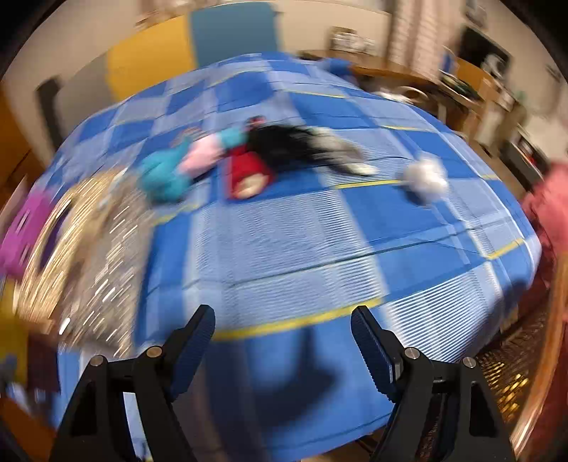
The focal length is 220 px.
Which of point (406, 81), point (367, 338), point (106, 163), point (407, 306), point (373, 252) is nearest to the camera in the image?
point (367, 338)

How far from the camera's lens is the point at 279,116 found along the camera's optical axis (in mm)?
365

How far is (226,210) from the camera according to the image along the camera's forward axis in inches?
9.51

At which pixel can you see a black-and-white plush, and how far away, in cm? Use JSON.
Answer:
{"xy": [302, 148], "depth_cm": 23.6}

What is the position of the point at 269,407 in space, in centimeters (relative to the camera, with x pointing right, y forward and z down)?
(-1.0, 13.7, 12.2)

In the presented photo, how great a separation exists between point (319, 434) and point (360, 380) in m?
0.056

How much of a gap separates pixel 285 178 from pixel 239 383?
0.763 ft

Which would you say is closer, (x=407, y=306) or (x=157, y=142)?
(x=407, y=306)

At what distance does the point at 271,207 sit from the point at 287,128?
10.6 centimetres

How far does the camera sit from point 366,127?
0.342 m

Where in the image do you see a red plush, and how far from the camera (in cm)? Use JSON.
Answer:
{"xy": [247, 174], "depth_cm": 23.7}

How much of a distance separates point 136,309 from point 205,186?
0.568 feet

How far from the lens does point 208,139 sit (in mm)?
241

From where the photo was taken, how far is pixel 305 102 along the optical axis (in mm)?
376

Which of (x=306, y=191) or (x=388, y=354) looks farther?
(x=306, y=191)

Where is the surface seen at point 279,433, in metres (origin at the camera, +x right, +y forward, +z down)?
(-0.002, 0.126, 0.144)

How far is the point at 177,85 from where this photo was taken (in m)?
0.558

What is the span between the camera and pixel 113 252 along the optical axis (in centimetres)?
14.6

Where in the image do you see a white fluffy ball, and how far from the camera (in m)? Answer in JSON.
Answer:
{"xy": [426, 178], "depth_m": 0.218}

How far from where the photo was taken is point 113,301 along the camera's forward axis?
0.138 metres

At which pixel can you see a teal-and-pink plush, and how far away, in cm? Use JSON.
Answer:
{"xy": [185, 165], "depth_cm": 23.8}
